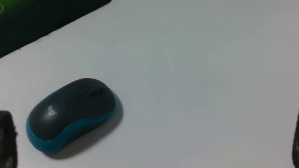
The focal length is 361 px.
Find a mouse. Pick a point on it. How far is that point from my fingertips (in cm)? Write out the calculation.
Where the fingertips would meet: at (154, 136), depth: about 12.0 cm
Mouse: at (70, 115), depth: about 36.9 cm
Forward = object depth - fingertip depth = 36.9 - 12.0 = 24.9 cm
Right of the fingertips: about -7.5 cm
Down from the fingertips: about 4.2 cm
Straight-line distance = sqrt(forward^2 + right^2 + down^2) = sqrt(24.9^2 + (-7.5)^2 + 4.2^2) = 26.3 cm
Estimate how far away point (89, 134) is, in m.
0.393
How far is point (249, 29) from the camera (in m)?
0.466
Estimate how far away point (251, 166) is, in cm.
36.0
